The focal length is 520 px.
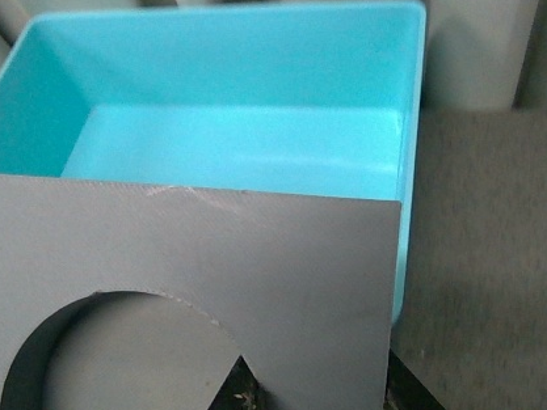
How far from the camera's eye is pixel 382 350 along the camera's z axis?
0.272 feet

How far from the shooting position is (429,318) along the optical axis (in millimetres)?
344

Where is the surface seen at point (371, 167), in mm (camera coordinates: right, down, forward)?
(77, -29, 419)

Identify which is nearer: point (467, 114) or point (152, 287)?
point (152, 287)

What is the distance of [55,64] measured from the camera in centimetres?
46.4

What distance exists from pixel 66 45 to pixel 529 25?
1.197 ft

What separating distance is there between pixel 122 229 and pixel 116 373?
0.101 feet

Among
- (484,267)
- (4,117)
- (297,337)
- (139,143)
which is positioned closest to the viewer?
(297,337)

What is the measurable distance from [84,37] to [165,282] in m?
0.412

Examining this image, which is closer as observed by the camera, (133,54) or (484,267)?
(484,267)

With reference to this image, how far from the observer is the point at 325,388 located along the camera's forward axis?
8.3cm

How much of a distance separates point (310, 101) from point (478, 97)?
0.444ft

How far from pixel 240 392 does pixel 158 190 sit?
0.120ft

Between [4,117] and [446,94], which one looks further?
[446,94]

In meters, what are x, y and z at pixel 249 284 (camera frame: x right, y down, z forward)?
(-0.004, 0.013, 0.086)

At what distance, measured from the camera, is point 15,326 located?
0.301ft

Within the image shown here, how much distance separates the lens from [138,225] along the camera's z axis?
0.090 m

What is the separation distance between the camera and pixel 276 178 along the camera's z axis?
1.409 feet

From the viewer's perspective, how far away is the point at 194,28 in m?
0.416

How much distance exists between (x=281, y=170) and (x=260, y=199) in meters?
0.346

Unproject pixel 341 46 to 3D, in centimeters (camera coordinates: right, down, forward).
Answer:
(5.1, -11.8, 40.3)

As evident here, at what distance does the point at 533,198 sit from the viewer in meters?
0.380

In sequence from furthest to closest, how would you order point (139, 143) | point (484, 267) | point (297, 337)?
point (139, 143)
point (484, 267)
point (297, 337)
